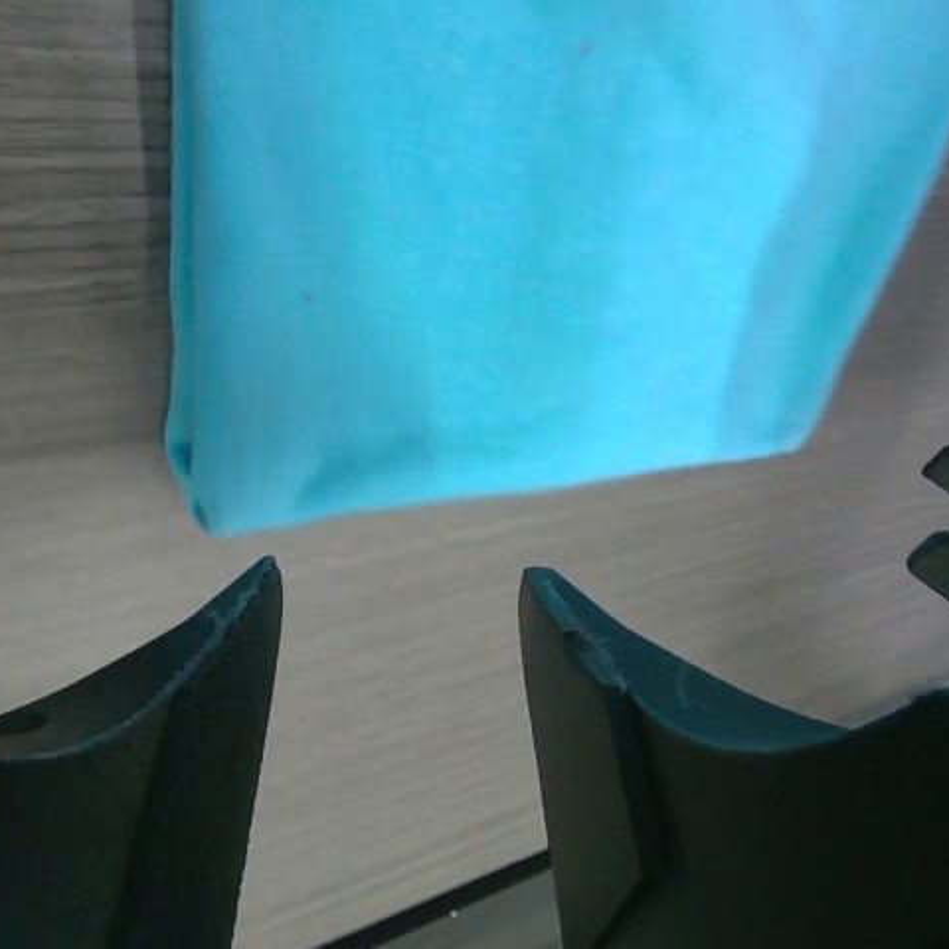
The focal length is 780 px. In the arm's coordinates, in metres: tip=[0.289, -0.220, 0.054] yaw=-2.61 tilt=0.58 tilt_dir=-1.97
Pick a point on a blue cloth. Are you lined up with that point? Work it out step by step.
Blue cloth: pixel (503, 246)
Spot straight below the gripper: (338, 492)
Error right in the picture ≈ 0.040 m
Error up in the picture ≈ 0.051 m
Picture right, in the arm's axes = (cos(yaw), sin(yaw)) = (cos(-2.61), sin(-2.61)) = (-0.862, -0.507)
Picture up, in the arm's axes = (-sin(yaw), cos(yaw)) = (0.507, -0.862)
Move = error right · picture right + error up · picture up = 0.040 · (-0.862, -0.507) + 0.051 · (0.507, -0.862) = (-0.009, -0.064) m
Target = tip + move = (0.289, -0.220) + (-0.009, -0.064) = (0.280, -0.284) m
Length of the move = √((-0.009)² + (-0.064)²) = 0.065 m
Lined up (within 0.02 m)? 0.065 ≥ 0.02, so no
